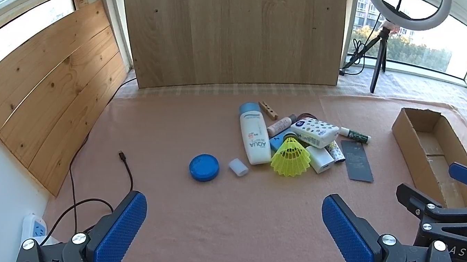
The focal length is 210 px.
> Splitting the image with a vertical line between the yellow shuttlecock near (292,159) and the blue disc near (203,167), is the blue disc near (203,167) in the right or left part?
left
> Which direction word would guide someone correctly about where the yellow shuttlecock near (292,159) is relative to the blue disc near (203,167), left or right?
right
